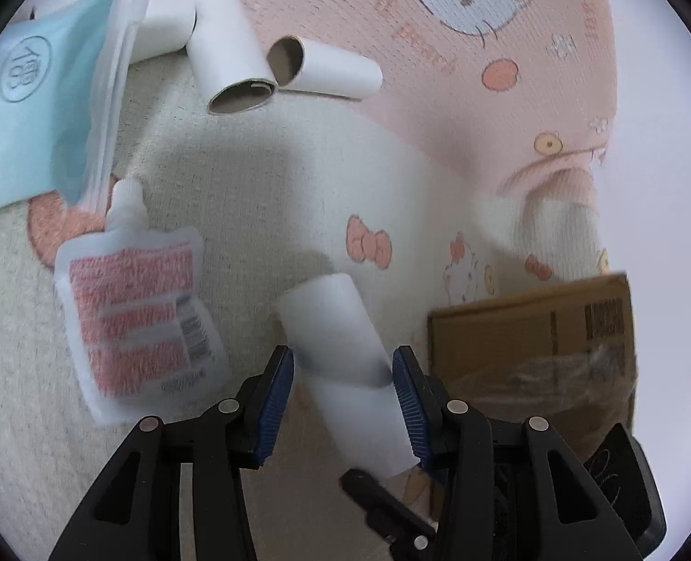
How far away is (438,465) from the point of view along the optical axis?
0.063 m

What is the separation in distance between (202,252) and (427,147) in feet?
1.026

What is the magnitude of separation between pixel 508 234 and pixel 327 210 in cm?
43.0

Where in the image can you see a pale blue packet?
(37, 100)

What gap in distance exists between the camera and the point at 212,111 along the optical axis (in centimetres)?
12.5

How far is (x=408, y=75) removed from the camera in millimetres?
246

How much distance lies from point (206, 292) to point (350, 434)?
0.299ft

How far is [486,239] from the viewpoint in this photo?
448mm

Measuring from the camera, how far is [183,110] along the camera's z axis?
11.4 centimetres

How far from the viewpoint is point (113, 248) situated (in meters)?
0.082

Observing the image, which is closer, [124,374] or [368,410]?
[124,374]

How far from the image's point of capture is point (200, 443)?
0.189 ft

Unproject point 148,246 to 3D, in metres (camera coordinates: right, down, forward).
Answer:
(-0.082, -0.014, 0.096)

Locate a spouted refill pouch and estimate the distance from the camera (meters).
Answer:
[138, 315], 0.084 meters

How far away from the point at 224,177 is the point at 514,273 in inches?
19.85

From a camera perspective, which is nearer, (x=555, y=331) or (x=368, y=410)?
(x=368, y=410)

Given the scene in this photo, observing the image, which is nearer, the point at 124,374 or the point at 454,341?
the point at 124,374

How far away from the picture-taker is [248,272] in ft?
0.452

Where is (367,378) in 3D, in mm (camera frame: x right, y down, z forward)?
(9, 43, 119)
